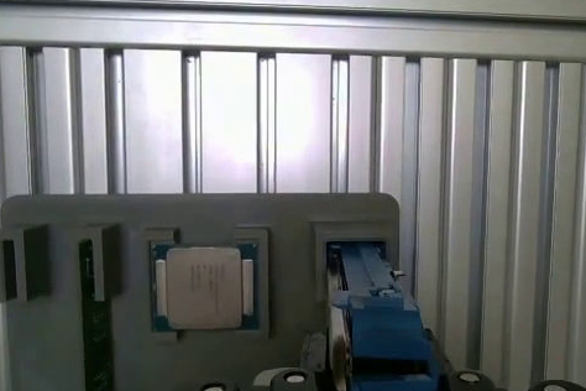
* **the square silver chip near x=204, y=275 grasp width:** 3.6 centimetres
